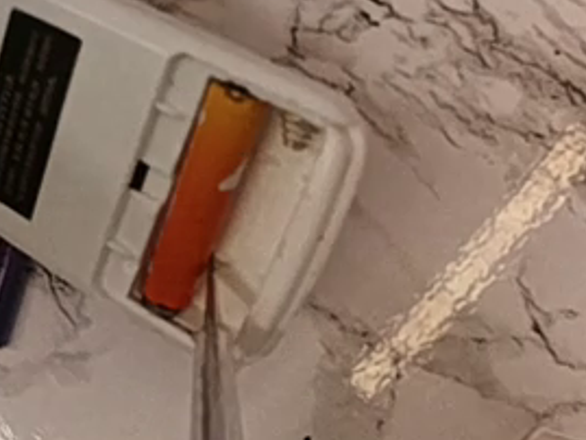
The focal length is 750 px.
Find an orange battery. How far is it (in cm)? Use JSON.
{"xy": [223, 142], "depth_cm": 12.3}
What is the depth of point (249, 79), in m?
0.119
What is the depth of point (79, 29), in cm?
12.9
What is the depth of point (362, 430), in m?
0.175
